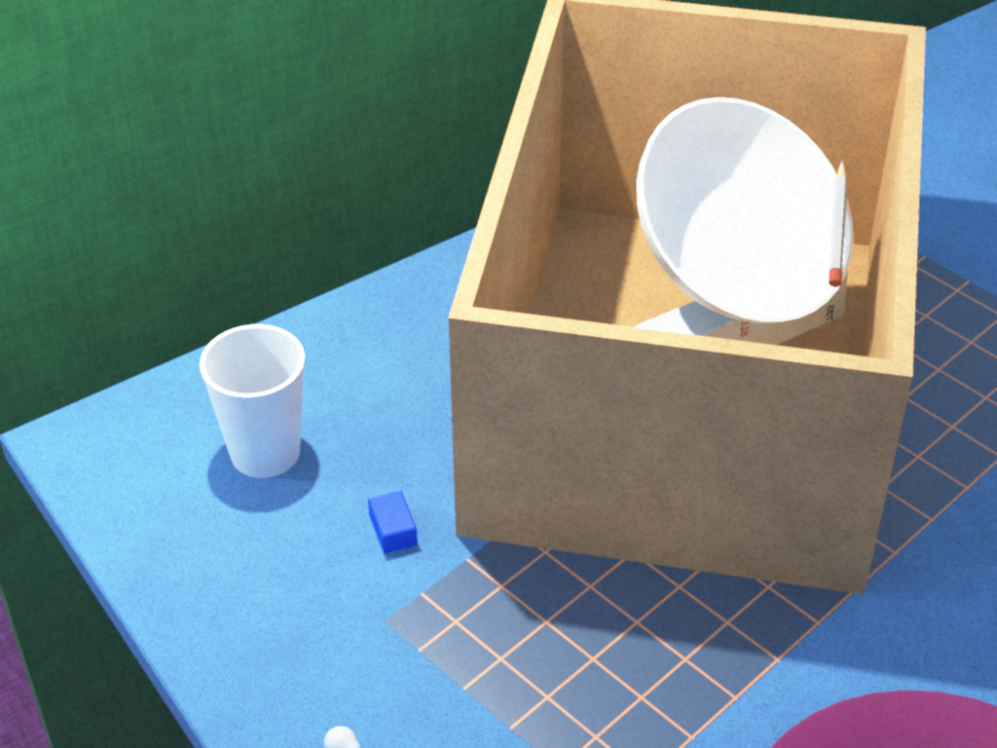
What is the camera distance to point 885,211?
1391 mm

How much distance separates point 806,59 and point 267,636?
62.6cm

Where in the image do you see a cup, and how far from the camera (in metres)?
(260, 417), 1.303 metres

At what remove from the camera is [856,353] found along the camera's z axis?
1.45 meters

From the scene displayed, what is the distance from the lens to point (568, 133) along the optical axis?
5.007 feet

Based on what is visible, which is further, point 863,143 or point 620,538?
point 863,143

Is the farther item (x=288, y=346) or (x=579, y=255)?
(x=579, y=255)

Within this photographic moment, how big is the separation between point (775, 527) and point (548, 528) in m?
0.17

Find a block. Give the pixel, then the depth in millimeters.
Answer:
(392, 522), 1301 millimeters

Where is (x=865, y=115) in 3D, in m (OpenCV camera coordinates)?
(0.300, -0.212, 1.456)

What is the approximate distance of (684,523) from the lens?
1.26 meters

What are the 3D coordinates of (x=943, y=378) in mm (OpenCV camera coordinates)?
(360, 4, 1434)

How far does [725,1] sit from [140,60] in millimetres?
646

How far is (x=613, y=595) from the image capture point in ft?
4.19

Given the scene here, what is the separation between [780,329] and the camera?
137.5 centimetres

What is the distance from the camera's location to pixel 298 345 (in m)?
1.32

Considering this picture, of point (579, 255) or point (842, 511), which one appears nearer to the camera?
point (842, 511)

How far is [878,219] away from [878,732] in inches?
18.47

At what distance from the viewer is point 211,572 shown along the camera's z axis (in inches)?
51.01
